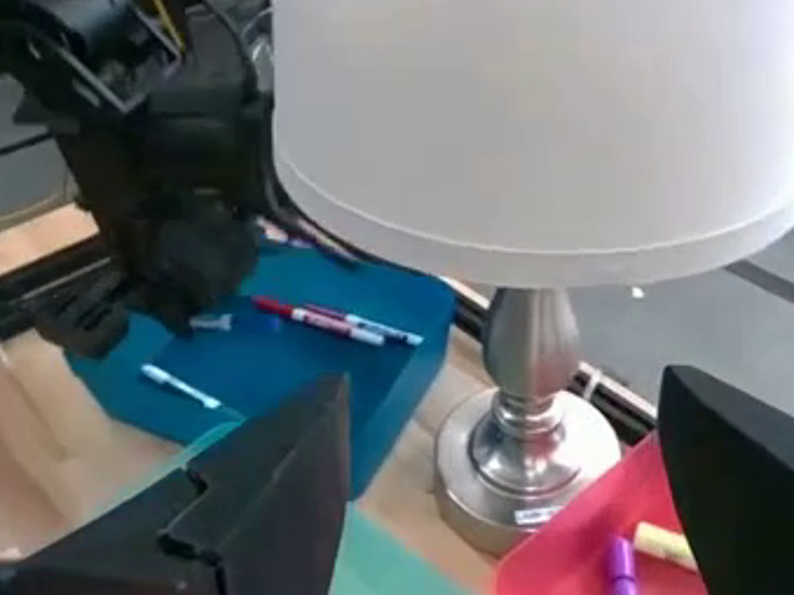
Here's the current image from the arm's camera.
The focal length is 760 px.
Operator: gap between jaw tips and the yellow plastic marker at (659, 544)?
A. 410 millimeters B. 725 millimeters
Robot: A
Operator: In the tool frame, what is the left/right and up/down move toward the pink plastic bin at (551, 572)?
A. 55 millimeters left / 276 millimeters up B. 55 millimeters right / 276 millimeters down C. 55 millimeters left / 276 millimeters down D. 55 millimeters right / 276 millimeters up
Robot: B
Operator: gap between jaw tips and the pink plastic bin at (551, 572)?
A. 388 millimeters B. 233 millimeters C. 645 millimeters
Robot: A
